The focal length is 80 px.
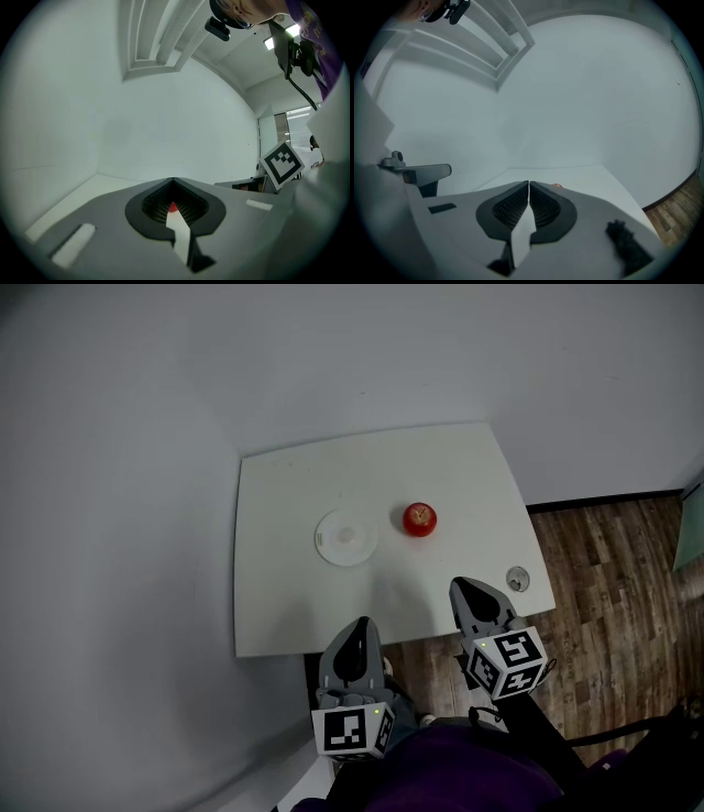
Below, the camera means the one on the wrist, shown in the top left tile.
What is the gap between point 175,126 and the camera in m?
0.761

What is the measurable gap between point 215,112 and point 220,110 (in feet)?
0.532

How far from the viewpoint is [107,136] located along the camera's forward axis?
52.8 cm

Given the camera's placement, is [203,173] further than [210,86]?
No

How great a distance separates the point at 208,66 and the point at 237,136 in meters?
1.705

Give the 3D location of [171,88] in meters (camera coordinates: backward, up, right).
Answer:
(-0.789, 0.540, -0.034)

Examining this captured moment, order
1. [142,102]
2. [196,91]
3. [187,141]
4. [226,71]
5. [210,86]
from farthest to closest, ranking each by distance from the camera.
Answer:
[226,71]
[210,86]
[196,91]
[187,141]
[142,102]

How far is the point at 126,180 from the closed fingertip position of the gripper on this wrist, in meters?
0.616

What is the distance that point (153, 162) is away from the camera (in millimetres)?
651

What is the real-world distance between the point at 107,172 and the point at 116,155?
15.1 cm

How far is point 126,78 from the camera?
60.6cm

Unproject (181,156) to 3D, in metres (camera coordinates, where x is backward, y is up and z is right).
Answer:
(-0.757, -0.162, 0.057)

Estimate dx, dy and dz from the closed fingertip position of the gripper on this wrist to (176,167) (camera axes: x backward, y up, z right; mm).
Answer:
(-620, -200, 8)

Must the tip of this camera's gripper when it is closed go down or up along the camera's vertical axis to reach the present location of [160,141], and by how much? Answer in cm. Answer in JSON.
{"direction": "up", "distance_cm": 3.6}

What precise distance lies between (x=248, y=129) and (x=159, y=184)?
2.218 m

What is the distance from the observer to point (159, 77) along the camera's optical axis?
0.748 m

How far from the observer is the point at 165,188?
88mm

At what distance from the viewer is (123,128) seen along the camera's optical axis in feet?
1.897

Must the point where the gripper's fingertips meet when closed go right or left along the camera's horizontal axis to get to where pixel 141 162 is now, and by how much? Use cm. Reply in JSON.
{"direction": "left", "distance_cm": 27.2}

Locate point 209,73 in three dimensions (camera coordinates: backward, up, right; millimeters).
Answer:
(-1126, 1124, 578)

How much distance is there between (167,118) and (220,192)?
723 mm

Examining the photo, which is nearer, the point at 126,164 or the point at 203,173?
the point at 126,164

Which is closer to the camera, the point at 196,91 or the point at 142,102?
the point at 142,102

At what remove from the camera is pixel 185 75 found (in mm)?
889

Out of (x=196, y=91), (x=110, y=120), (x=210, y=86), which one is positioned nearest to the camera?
(x=110, y=120)

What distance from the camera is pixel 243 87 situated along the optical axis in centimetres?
224.8

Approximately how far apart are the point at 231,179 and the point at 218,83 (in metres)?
1.626
